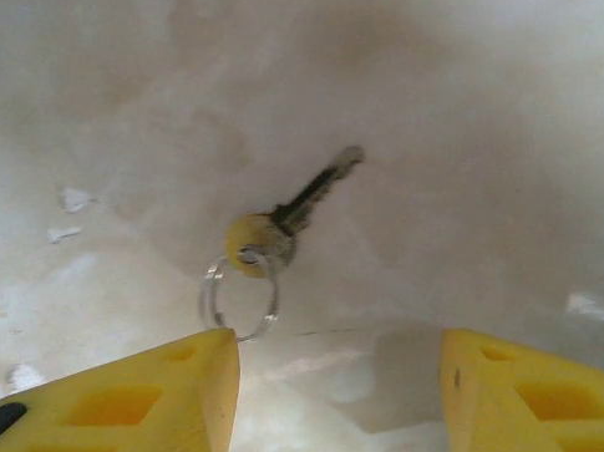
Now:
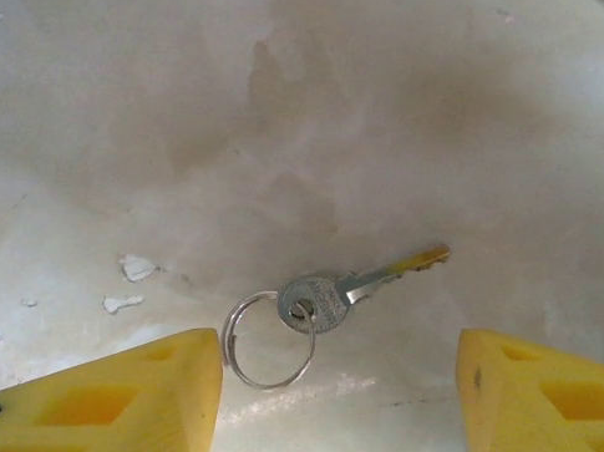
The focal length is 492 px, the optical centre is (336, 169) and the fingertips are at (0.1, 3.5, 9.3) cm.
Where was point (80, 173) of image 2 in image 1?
[22, 111]
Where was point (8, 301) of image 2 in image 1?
out of view
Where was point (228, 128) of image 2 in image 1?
[151, 66]
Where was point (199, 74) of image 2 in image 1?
[124, 13]
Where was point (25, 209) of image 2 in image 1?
out of view
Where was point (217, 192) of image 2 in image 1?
[142, 127]
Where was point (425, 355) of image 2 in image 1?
[334, 285]
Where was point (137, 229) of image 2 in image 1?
[73, 164]
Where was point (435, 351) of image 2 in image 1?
[344, 282]
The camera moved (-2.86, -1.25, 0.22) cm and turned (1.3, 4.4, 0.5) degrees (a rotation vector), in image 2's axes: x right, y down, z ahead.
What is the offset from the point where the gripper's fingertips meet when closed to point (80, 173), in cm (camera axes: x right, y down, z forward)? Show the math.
Same point in image 1: (22, 111)
Lens distortion: small
Without the rotation = (22, 111) rotated by (-1.3, -4.4, -0.5) degrees = (-34, 122)
Parallax in x = -34 - 80 = -114 px
Pixels from centre = -34 - 336 = -370 px
Depth = (focal length * move right - pixels from centre * move ahead) / parallax = (492 * (-2.86) - (-370) * 0.22) / (-114) = (-1407.12 - (-81.4)) / (-114) = -1325.72 / (-114) = 11.6 cm
Right of the camera = (x - centre x) * depth / focal length = (80 - 336) * 11.6 / 492 = -6.0 cm
Down from the camera = (y - centre y) * depth / focal length = (173 - 169) * 11.6 / 492 = 0.1 cm
Offset = (right, down, depth) - fingertips = (-6.0, 0.1, 11.6) - (0.1, 3.5, 9.3) = (-6.1, -3.4, 2.3) cm
If I closed now, would that point be between the fingertips? no
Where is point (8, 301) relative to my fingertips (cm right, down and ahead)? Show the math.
Same point in image 1: out of view, so can't triangulate
Estimated depth ~ 12.3 cm
Right of the camera = (x - centre x) * depth / focal length = (8 - 336) * 12.3 / 492 = -8.2 cm
Down from the camera = (y - centre y) * depth / focal length = (301 - 169) * 12.3 / 492 = 3.3 cm
Offset = (right, down, depth) - fingertips = (-8.2, 3.3, 12.3) - (0.1, 3.5, 9.3) = (-8.3, -0.2, 3.0) cm
If I closed now, would that point be between the fingertips? no
